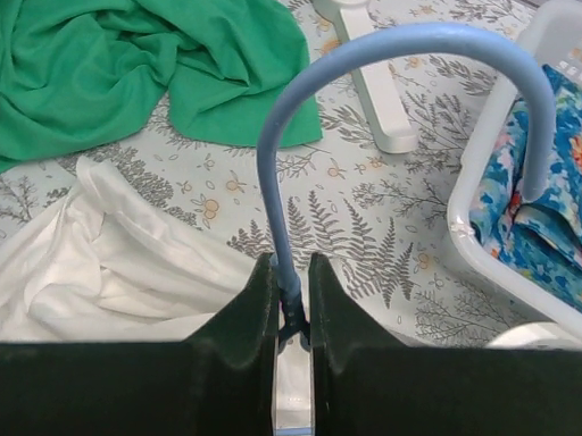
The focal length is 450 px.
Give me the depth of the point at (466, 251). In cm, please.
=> About 26.7 centimetres.
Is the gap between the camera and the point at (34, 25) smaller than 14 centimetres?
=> No.
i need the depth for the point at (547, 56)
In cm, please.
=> About 37.8 centimetres.
